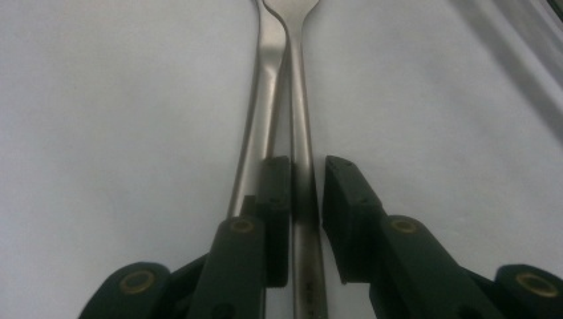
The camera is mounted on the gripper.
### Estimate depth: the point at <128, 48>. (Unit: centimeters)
11.1 cm

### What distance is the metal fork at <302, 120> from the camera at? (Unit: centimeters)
10.2 cm

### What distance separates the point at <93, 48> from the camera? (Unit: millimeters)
112 mm

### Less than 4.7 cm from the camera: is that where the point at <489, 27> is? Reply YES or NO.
NO

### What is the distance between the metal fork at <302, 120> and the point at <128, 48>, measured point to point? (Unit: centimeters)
7.4 cm

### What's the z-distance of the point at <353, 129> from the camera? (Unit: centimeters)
11.1 cm

